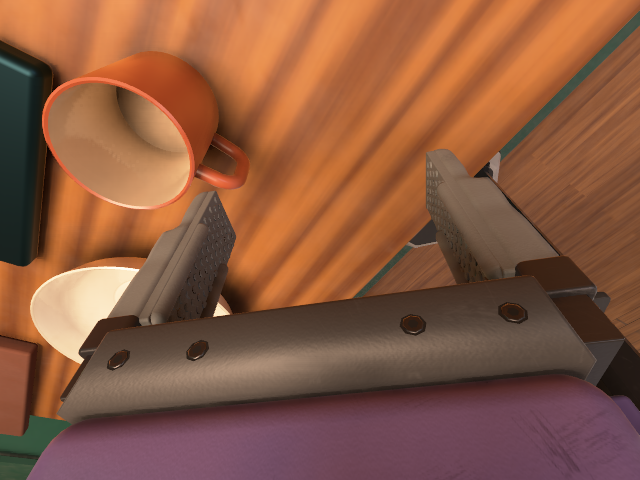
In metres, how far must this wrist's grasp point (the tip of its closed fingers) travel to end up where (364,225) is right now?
0.229

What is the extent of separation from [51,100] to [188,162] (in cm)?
10.3

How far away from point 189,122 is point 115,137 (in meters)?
0.098

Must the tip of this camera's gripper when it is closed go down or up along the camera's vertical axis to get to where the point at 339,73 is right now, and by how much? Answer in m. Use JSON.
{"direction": "up", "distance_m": 0.120}

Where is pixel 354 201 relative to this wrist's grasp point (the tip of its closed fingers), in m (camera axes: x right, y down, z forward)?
(0.037, -0.022, 0.201)

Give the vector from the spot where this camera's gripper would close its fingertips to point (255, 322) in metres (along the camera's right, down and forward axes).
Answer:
(-0.015, 0.037, -0.084)

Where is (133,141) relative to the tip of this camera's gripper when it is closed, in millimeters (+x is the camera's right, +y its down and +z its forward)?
(-165, -67, 131)

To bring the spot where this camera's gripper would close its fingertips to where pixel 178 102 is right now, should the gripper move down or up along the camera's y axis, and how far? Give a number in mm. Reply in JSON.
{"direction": "up", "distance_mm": 70}

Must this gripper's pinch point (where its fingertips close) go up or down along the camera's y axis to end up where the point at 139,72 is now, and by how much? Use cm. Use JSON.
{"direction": "up", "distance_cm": 8.6}

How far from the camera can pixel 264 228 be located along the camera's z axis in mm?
372

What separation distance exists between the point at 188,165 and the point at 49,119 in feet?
0.312

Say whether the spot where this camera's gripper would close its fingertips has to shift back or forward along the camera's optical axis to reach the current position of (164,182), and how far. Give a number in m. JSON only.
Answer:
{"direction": "forward", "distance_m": 0.109}

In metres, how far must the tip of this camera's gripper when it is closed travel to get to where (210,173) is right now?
0.120

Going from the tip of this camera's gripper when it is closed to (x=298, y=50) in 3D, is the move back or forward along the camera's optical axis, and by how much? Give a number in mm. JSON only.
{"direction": "forward", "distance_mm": 107}

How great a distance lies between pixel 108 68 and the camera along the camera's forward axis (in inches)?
7.84

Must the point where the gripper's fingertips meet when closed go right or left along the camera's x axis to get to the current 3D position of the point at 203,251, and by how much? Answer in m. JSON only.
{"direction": "left", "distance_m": 0.047}

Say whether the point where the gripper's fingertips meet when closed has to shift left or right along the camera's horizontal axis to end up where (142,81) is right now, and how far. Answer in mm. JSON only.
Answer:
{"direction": "left", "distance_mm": 109}

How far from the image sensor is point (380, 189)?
0.345 meters

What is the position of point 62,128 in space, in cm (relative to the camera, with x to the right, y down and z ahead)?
(-16.9, -7.3, 21.1)

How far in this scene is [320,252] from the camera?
0.400m
